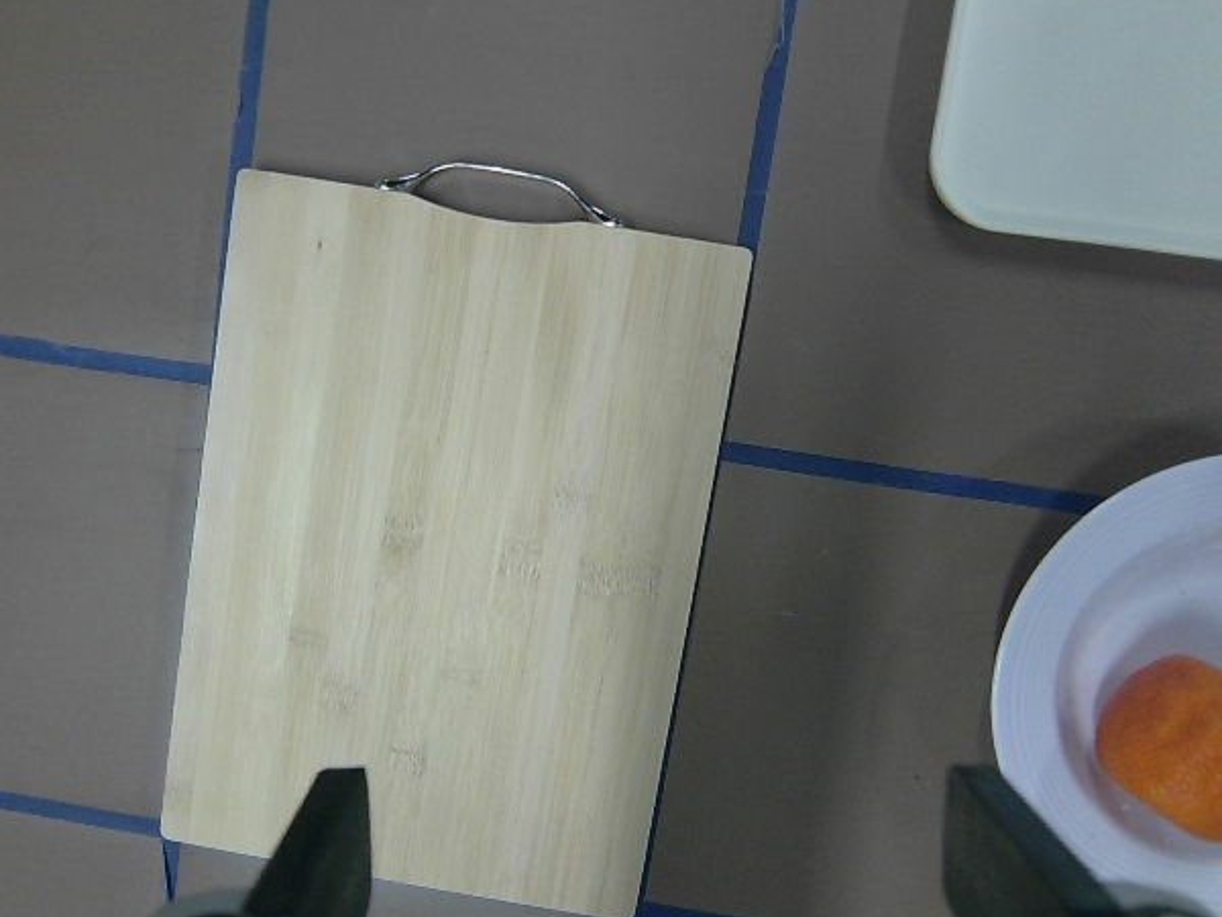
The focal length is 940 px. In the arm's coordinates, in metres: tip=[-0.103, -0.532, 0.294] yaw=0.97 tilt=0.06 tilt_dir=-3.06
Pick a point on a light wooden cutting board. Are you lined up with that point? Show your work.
Light wooden cutting board: pixel (469, 408)
Spot straight below the gripper: (629, 529)
Gap right in the image ≈ -0.075 m
Gap up in the image ≈ 0.060 m
Image right, in the arm's axes = (cos(yaw), sin(yaw)) = (cos(0.97), sin(0.97)) = (0.565, 0.825)
Image up, in the arm's axes = (-sin(yaw), cos(yaw)) = (-0.825, 0.565)
Move = gap right · image right + gap up · image up = -0.075 · (0.565, 0.825) + 0.060 · (-0.825, 0.565) = (-0.092, -0.028) m
Target = tip + move = (-0.103, -0.532) + (-0.092, -0.028) = (-0.195, -0.560) m
Length of the move = √((-0.092)² + (-0.028)²) = 0.096 m
Lined up (within 0.02 m)? 0.096 ≥ 0.02, so no
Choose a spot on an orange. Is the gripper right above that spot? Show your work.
Orange: pixel (1161, 724)
Spot straight below the gripper: (629, 529)
Gap right in the image ≈ 0.235 m
Gap up in the image ≈ -0.087 m
Image right, in the arm's axes = (cos(yaw), sin(yaw)) = (cos(0.97), sin(0.97)) = (0.565, 0.825)
Image up, in the arm's axes = (-sin(yaw), cos(yaw)) = (-0.825, 0.565)
Move = gap right · image right + gap up · image up = 0.235 · (0.565, 0.825) + (-0.087) · (-0.825, 0.565) = (0.205, 0.145) m
Target = tip + move = (-0.103, -0.532) + (0.205, 0.145) = (0.102, -0.387) m
Length of the move = √(0.205² + 0.145²) = 0.251 m
Lined up (within 0.02 m)? 0.251 ≥ 0.02, so no
